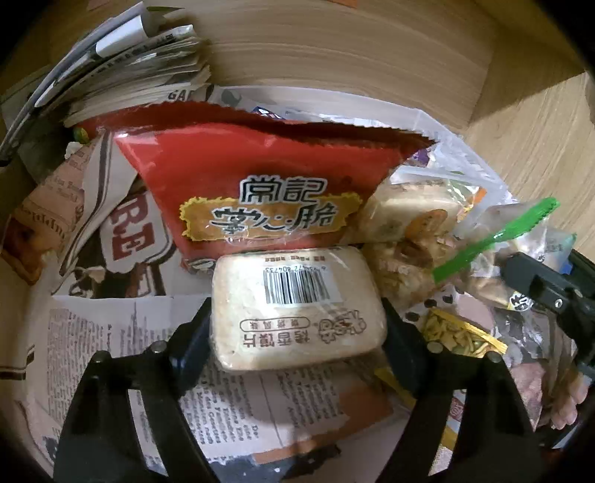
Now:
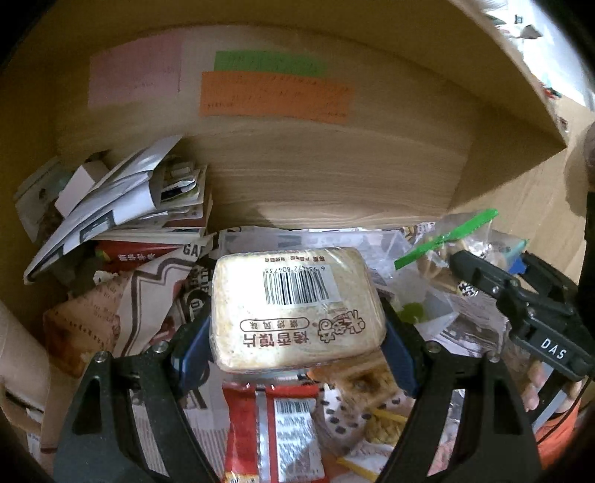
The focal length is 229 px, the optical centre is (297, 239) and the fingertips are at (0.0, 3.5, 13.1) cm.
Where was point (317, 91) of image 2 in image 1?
out of view
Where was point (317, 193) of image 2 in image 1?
[328, 72]
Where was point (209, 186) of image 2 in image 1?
[206, 56]
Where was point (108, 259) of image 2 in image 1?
[86, 137]
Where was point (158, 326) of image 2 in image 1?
[125, 193]
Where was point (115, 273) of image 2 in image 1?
[89, 142]
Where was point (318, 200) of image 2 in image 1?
[329, 80]
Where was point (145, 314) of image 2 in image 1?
[113, 180]
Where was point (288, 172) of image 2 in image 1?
[295, 48]
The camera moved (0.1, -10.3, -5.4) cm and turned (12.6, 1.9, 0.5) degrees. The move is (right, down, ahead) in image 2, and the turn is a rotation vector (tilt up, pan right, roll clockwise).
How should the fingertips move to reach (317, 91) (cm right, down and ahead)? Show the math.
Match in image 1: out of view, so can't triangulate
Depth by eye ≈ 26.0 cm
Right of the camera ≈ 2.7 cm
Down from the camera ≈ -20.0 cm
Offset = (right, down, depth) − fingertips = (2.7, -20.0, 26.0) − (0.0, 3.5, 13.1) = (2.7, -23.5, 12.9) cm
Would the fingertips close on that exact spot? no
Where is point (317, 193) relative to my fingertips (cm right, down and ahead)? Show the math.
Match in image 1: (328, 72)
Lens distortion: too large to triangulate
Depth by eye ≈ 36.6 cm
Right of the camera ≈ 3.2 cm
Down from the camera ≈ -7.7 cm
Offset = (right, down, depth) − fingertips = (3.2, -7.7, 36.6) − (0.0, 3.5, 13.1) = (3.2, -11.2, 23.5) cm
Would the fingertips close on that exact spot? no
